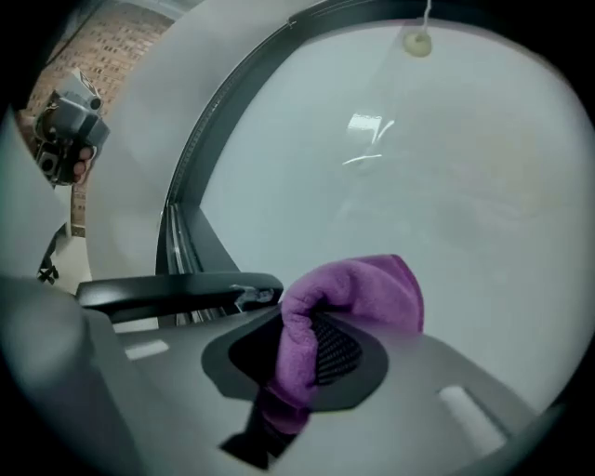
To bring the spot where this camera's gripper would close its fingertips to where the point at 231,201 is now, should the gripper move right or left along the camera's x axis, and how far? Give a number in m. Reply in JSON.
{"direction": "left", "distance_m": 0.121}

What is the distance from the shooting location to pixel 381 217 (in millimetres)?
107

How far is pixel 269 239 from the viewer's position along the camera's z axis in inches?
7.05

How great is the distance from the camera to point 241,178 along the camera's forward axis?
24.6cm

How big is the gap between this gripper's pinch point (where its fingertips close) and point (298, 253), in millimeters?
56

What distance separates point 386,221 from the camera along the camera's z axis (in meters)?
0.104

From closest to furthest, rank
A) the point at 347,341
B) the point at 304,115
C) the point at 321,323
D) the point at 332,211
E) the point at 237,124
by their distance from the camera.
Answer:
the point at 347,341, the point at 321,323, the point at 332,211, the point at 304,115, the point at 237,124

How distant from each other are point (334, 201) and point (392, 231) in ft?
0.199

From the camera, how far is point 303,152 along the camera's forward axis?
0.165 metres

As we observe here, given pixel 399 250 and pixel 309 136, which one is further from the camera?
pixel 309 136

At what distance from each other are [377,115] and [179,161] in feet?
1.518

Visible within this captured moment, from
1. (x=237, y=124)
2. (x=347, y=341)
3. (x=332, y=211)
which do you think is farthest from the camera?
(x=237, y=124)

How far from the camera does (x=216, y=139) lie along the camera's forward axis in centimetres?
30.9

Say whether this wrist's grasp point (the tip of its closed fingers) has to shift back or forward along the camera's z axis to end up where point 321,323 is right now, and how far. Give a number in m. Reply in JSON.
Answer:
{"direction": "back", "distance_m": 0.023}

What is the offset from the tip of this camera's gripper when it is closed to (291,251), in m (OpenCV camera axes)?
(-0.001, -0.035, 0.049)

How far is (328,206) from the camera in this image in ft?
0.449

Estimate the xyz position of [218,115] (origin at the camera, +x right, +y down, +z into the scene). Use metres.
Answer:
(-0.213, -0.322, 0.278)

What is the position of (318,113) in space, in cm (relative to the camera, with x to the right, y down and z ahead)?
(2.8, -17.2, 16.0)

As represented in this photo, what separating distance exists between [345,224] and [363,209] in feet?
0.070

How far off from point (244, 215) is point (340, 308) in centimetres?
19.3

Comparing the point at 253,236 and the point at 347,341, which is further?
the point at 253,236

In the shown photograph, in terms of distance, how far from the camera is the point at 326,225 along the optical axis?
0.444 ft

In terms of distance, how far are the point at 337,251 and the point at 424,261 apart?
0.235 feet

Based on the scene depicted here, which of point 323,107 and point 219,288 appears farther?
point 323,107

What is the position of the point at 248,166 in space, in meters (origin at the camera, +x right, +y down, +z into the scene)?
(-0.092, -0.128, 0.238)

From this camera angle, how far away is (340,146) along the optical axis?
0.136m
